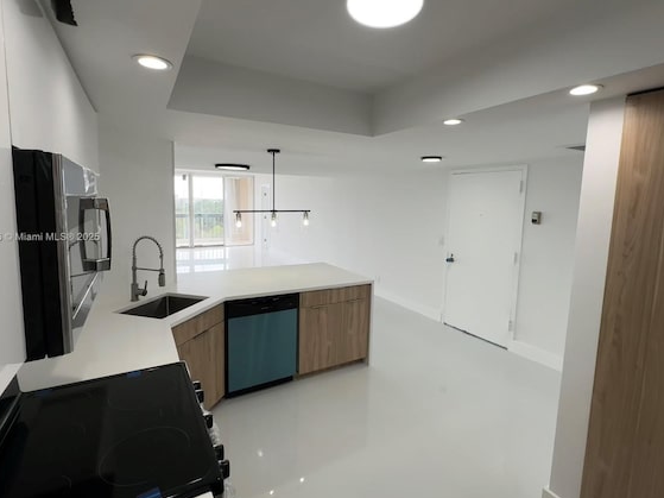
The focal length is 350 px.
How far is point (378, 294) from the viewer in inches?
243

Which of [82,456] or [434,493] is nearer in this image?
[82,456]

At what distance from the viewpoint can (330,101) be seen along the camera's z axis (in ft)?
7.36

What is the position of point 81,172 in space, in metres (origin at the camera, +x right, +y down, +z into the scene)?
(-0.73, -0.22, 0.99)

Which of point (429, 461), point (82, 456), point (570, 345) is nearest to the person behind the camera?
point (82, 456)

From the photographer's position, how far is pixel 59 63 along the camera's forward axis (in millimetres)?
1111

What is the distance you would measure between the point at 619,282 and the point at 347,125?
1720mm

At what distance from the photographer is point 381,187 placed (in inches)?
234

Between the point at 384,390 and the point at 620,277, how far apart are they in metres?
2.10

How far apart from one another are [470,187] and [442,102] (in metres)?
2.82

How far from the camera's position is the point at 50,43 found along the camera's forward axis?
100cm

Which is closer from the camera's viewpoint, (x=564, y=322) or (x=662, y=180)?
(x=662, y=180)

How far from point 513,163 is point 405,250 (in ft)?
6.97

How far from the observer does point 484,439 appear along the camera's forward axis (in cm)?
255

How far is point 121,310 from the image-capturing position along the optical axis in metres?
2.33

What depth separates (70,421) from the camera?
1.16 meters

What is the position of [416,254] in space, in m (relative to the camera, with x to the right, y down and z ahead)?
(1.30, 0.08, 5.36)

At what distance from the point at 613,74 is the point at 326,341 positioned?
2764 mm

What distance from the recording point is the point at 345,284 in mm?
3271

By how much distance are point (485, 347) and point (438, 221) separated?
1.76m

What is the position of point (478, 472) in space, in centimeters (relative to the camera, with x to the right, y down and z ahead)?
(92, 140, 224)

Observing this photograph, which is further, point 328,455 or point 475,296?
point 475,296

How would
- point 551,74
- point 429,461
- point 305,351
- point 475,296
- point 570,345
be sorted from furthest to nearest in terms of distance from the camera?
point 475,296
point 305,351
point 429,461
point 570,345
point 551,74
